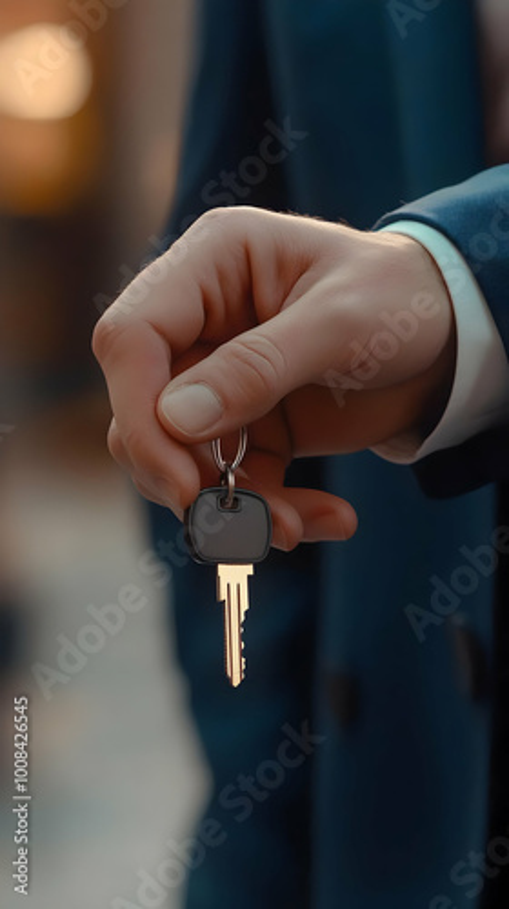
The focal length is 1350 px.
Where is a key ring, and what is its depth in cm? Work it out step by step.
Position in the image: (231, 466)
Edges: (226, 508), (242, 426)
Span in the image = √((242 - 226)² + (508 - 426)²) = 84 px
Real span ≈ 2.9 cm
Distance = focal length × real span / span in the image = 1350 × 2.9 / 84 = 46.6 cm
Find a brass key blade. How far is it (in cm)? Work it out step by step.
Position in the image: (233, 617)
Edges: (233, 566), (233, 686)
Span in the image = 686 - 566 = 120 px
Real span ≈ 4.4 cm
Distance = focal length × real span / span in the image = 1350 × 4.4 / 120 = 49.5 cm
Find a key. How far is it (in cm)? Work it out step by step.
Position in the image: (231, 555)
Edges: (222, 486), (237, 684)
Span in the image = √((237 - 222)² + (684 - 486)²) = 199 px
Real span ≈ 6.7 cm
Distance = focal length × real span / span in the image = 1350 × 6.7 / 199 = 45.5 cm
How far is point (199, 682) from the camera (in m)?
0.69
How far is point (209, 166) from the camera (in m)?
0.71
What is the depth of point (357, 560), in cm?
65.5
